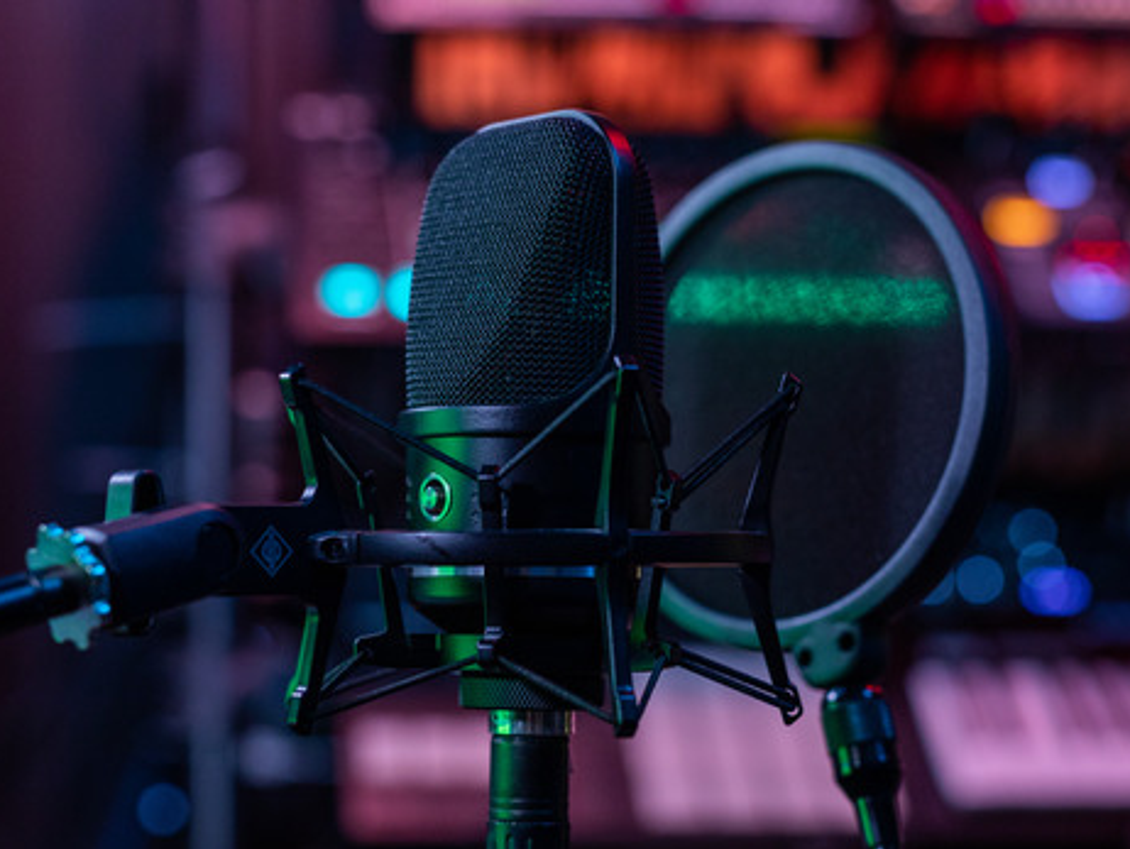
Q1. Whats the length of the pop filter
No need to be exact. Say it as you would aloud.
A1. One hundred sixty-nine millimetres

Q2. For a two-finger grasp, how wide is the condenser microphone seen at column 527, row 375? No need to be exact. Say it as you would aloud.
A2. Sixty-eight millimetres

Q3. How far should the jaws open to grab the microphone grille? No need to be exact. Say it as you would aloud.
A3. Seventy-one millimetres

